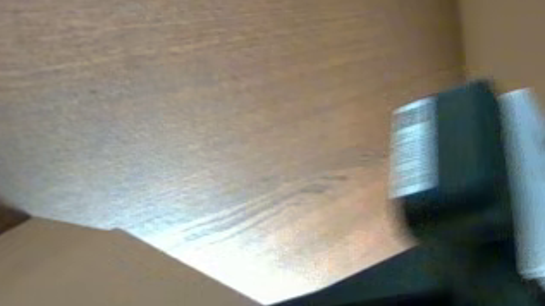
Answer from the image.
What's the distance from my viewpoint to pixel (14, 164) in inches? Depth: 14.4 in.
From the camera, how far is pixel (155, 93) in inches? It's about 17.9 in away.
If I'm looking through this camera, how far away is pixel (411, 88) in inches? Looks like 30.8 in.
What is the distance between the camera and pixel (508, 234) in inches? The depth is 4.4 in.
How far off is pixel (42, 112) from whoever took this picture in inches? 15.0 in.
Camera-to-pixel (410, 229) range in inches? It's 4.8 in away.
